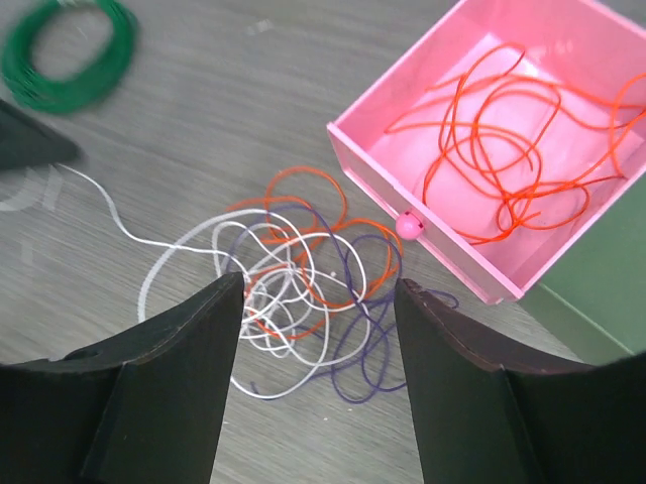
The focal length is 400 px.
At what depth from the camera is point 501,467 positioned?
6.9 centimetres

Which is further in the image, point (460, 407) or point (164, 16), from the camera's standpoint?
point (164, 16)

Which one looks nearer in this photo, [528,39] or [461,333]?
[461,333]

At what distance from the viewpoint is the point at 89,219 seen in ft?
1.138

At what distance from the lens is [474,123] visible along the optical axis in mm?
294

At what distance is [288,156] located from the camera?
12.85 inches

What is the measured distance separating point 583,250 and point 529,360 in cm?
24.4

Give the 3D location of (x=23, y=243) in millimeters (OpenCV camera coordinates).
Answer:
(-272, 2, 353)

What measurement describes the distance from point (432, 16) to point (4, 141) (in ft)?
1.041

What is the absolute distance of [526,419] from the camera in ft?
0.183

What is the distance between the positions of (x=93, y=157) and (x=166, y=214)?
0.322 feet

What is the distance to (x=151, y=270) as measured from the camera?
0.325 meters

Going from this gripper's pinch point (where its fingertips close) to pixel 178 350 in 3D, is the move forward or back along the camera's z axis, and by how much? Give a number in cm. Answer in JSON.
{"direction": "back", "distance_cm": 6.3}

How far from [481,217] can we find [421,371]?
20.2cm

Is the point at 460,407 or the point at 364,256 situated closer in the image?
the point at 460,407

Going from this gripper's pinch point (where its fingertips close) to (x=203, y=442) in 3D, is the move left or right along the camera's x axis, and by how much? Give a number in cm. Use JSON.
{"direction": "left", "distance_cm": 3.0}

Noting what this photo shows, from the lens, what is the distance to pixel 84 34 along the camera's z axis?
39.2 centimetres

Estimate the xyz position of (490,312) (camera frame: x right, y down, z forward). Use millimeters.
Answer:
(115, 49, 275)

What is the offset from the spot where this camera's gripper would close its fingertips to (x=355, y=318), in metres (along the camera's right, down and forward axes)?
(0.026, 0.038, 0.140)

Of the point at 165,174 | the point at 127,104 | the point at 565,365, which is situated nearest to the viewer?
the point at 565,365

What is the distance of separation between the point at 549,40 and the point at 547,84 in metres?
0.031

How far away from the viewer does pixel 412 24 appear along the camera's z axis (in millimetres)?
332

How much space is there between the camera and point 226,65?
356mm

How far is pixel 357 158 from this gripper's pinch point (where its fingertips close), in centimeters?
12.0

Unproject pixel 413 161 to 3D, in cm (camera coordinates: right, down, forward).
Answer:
(6.8, -6.1, 30.3)

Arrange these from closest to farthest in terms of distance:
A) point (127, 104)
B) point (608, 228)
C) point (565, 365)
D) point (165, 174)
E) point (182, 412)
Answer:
point (565, 365) < point (182, 412) < point (608, 228) < point (165, 174) < point (127, 104)

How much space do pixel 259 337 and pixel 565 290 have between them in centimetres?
21.3
